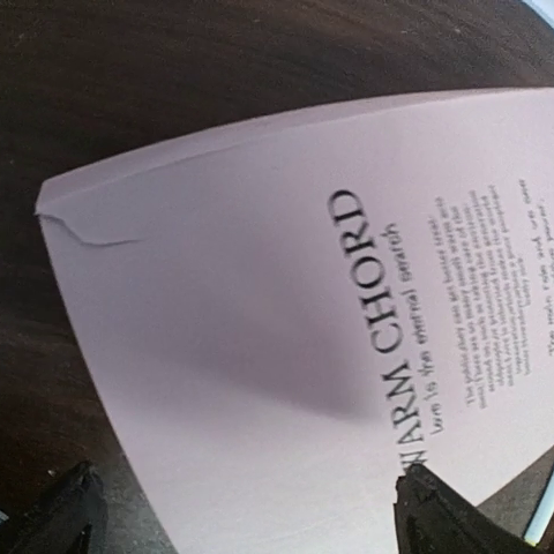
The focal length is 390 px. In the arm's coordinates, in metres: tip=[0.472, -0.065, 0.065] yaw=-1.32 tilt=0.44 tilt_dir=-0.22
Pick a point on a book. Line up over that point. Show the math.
Book: at (322, 299)
Spot straight below the gripper: (240, 467)
Offset right in the picture: about 0.023 m
Offset up in the picture: about 0.050 m
Picture right, in the arm's axes = (cos(yaw), sin(yaw)) = (cos(-1.32), sin(-1.32)) = (0.248, -0.969)
Picture up, in the arm's axes = (-sin(yaw), cos(yaw)) = (0.969, 0.248)
Move = offset right * picture right + offset up * picture up = 0.023 * (0.248, -0.969) + 0.050 * (0.969, 0.248) = (0.054, -0.010) m
New position = tip + move = (0.472, -0.065) + (0.054, -0.010) = (0.526, -0.075) m
Length of the move = sqrt(0.054^2 + (-0.010)^2) = 0.055 m
Lined up to begin with (within 0.02 m)? 0.055 >= 0.02, so no
